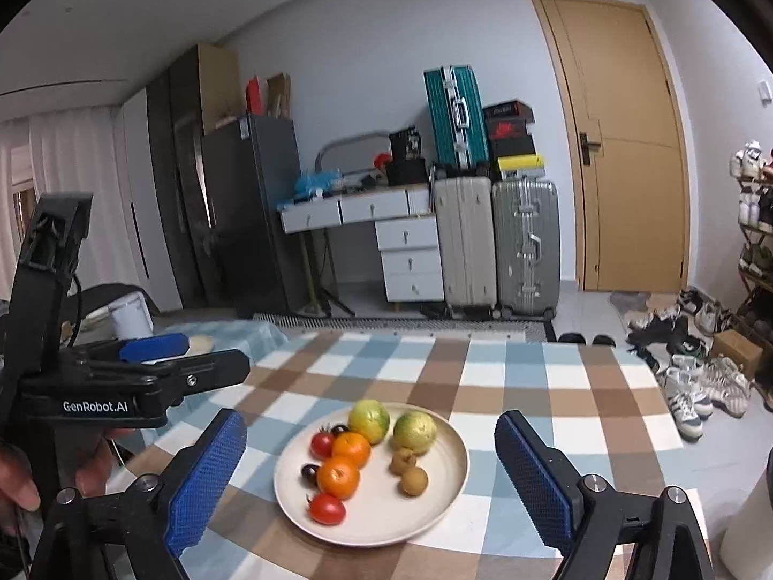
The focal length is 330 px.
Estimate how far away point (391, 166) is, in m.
1.715
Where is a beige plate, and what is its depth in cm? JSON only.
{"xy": [380, 515], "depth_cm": 27.4}
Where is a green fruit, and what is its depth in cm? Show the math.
Pixel: (369, 416)
Edges: (352, 408), (387, 431)
Apparent size = sqrt((387 - 352)^2 + (431 - 408)^2) = 42 px
Real size: about 4.8 cm
Distance from the camera = focal length * real size / apparent size = 330 * 4.8 / 42 = 37.7 cm
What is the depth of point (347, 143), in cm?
207.1
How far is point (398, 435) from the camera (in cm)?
33.5
